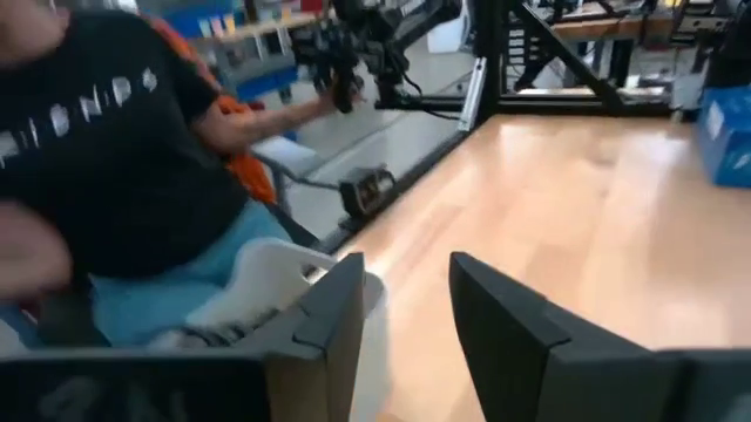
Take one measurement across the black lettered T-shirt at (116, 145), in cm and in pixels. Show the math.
Real span ≈ 33.4 cm
Edge pixels: (47, 217), (192, 68)
Span in the image = √((192 - 47)² + (217 - 68)²) = 208 px
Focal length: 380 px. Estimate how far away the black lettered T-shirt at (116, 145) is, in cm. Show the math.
Depth = focal length × real span / span in the image = 380 × 33.4 / 208 = 61.0 cm
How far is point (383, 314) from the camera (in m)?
0.227
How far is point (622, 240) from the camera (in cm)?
36.5
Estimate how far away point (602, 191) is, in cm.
44.8
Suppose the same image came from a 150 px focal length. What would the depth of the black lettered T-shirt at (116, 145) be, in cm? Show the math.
Depth = focal length × real span / span in the image = 150 × 33.4 / 208 = 24.1 cm
